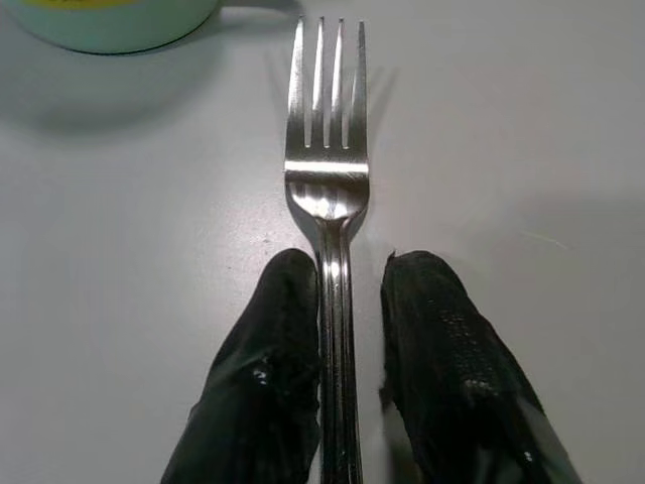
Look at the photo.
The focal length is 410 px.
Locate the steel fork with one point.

x=329, y=192

